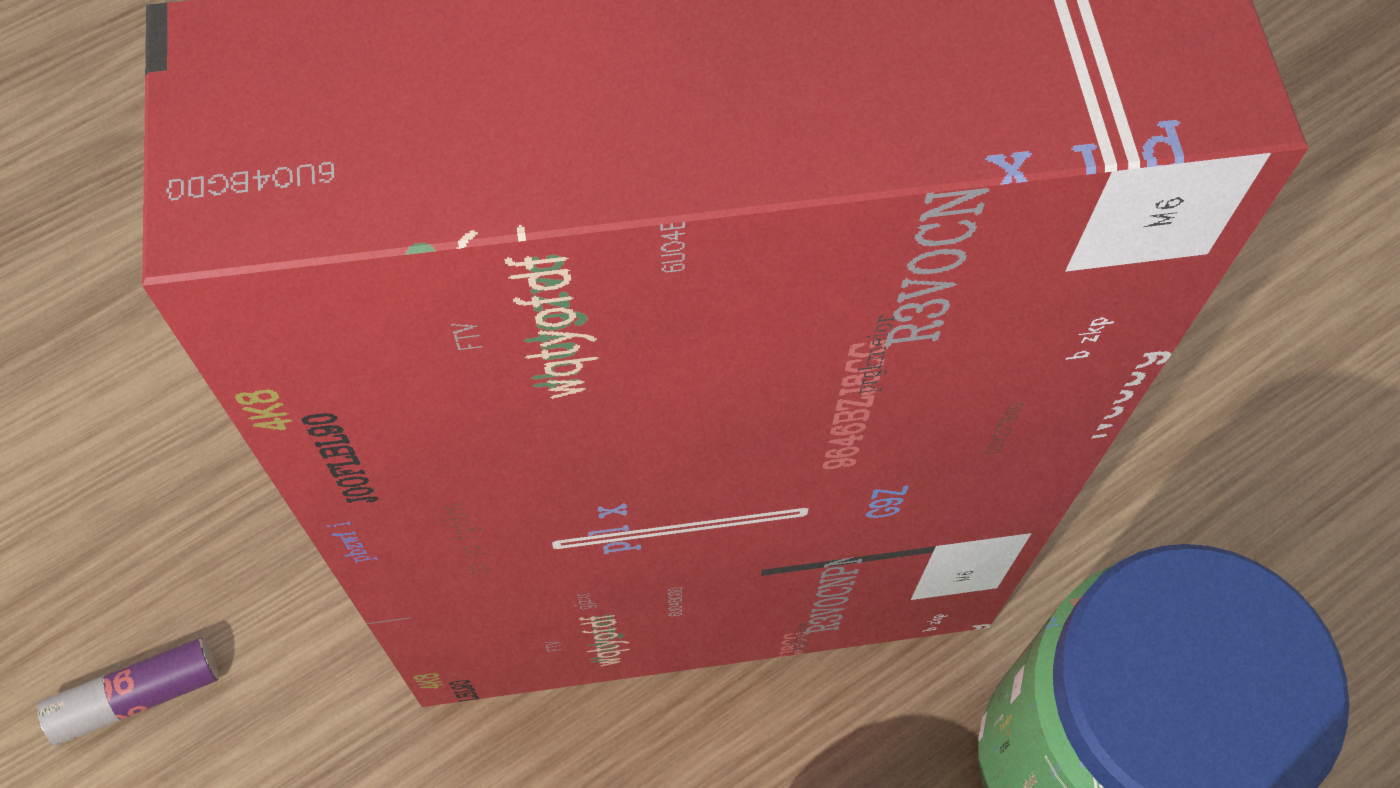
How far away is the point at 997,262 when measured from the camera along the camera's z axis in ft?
0.820

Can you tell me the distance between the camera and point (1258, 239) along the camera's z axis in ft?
1.744

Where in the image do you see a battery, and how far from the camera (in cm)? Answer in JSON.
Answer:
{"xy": [127, 691], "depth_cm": 44.3}

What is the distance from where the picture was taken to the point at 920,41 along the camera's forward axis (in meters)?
0.238

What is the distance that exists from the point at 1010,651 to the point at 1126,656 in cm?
10.9

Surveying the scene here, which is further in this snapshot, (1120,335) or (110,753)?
(110,753)

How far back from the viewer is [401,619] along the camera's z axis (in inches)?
14.79

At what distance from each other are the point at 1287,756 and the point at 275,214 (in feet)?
0.862

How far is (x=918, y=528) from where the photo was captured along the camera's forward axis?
370 millimetres

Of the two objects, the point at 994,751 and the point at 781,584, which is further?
the point at 994,751

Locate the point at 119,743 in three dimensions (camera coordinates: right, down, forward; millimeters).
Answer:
(-176, 106, 450)

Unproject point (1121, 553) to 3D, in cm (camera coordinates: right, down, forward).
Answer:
(13.6, 5.1, 48.0)

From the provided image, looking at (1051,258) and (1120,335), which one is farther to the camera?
(1120,335)

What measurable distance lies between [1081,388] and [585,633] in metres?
0.166

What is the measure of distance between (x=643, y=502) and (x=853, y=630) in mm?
143

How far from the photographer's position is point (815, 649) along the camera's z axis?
0.462 metres

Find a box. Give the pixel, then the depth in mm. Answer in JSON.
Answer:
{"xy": [690, 298], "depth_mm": 246}

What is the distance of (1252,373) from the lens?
20.03 inches

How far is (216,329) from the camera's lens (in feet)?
0.763
